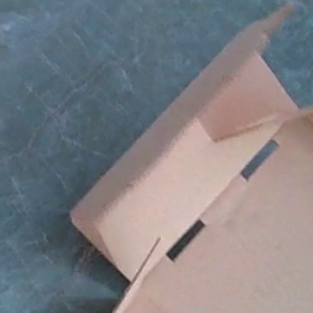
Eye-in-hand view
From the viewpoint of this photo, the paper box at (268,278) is 11 inches away.
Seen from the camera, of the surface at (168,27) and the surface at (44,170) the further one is the surface at (168,27).
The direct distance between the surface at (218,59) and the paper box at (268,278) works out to 4 inches.
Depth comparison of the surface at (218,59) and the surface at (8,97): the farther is the surface at (218,59).
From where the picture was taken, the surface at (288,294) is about 11 inches away.
